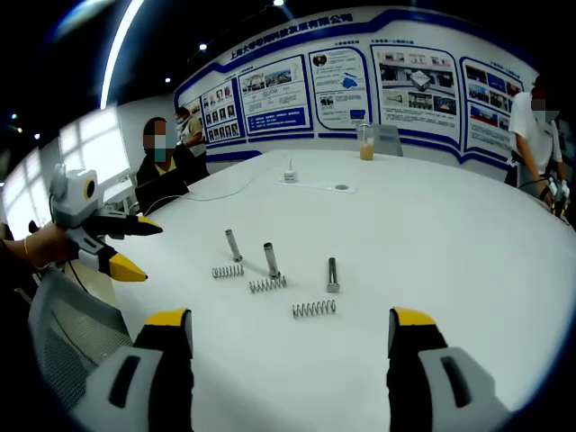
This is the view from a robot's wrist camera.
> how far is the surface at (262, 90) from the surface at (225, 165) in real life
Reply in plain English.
The real-world distance between the surface at (225, 165) and the surface at (262, 90) is approximately 177.1 cm.
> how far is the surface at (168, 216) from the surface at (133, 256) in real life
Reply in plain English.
The real-world distance between the surface at (133, 256) and the surface at (168, 216) is approximately 20.4 cm.
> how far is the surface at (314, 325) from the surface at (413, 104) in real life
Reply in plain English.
The real-world distance between the surface at (413, 104) and the surface at (314, 325) is approximately 219.5 cm.
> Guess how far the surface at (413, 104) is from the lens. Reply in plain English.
The surface at (413, 104) sits 138.5 cm from the camera.
